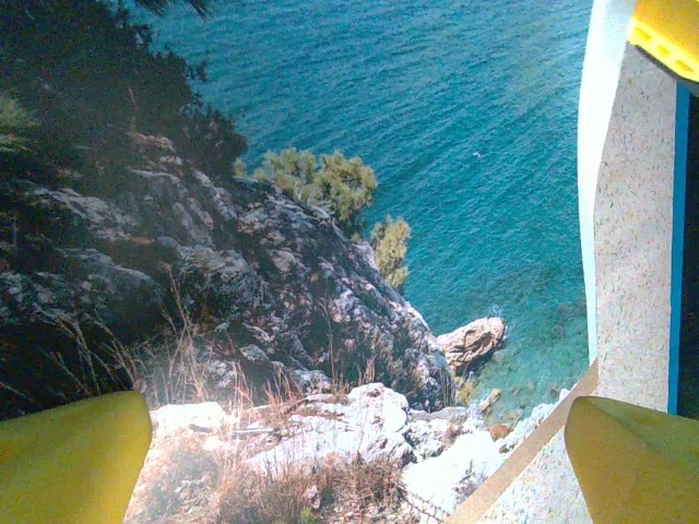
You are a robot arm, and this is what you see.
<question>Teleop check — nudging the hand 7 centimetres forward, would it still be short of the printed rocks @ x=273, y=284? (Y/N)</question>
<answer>N</answer>
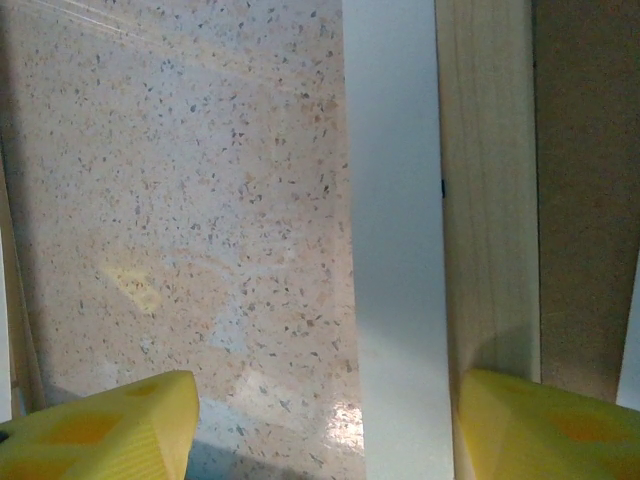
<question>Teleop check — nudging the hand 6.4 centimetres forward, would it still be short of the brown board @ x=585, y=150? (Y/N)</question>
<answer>N</answer>
